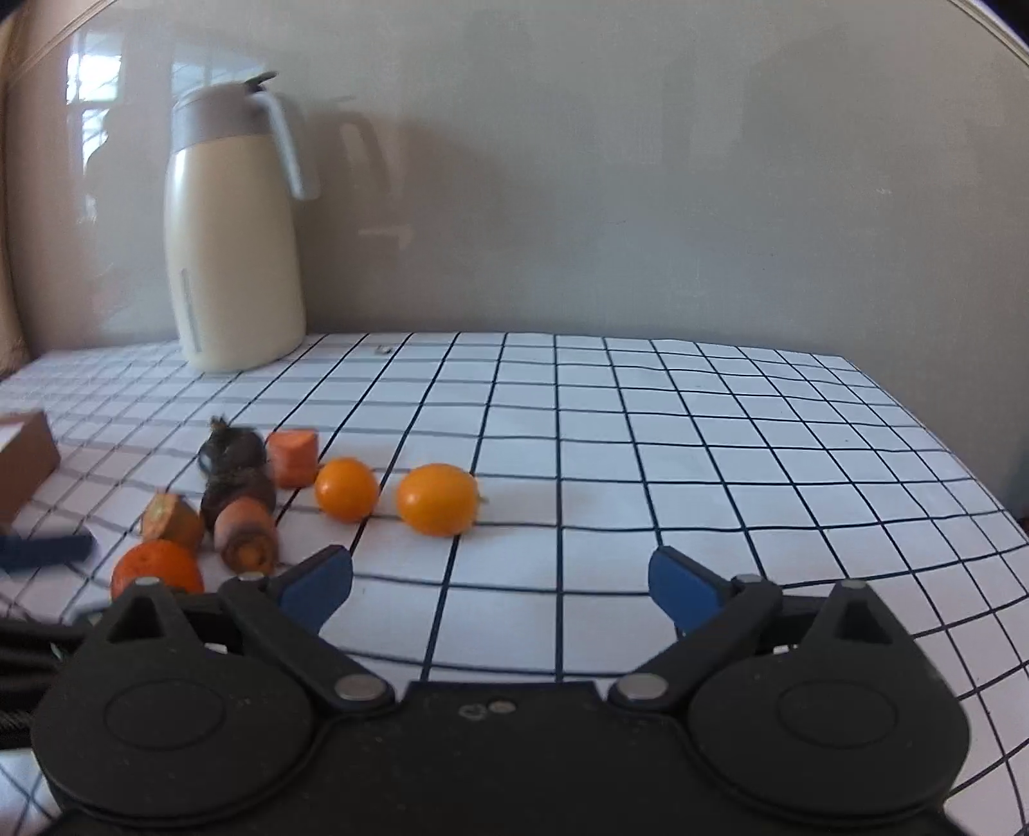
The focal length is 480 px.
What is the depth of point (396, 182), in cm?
42.4
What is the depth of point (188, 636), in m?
0.060
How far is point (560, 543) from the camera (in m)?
0.219
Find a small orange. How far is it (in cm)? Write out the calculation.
Pixel: (437, 498)
Edges: (396, 500), (480, 500)
Size in the image = 480 - 396 = 84 px
Physical size ≈ 3.9 cm
Distance = focal length × physical size / size in the image = 480 × 3.9 / 84 = 22.3 cm
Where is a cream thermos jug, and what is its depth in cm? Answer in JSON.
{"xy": [241, 149], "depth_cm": 31.5}
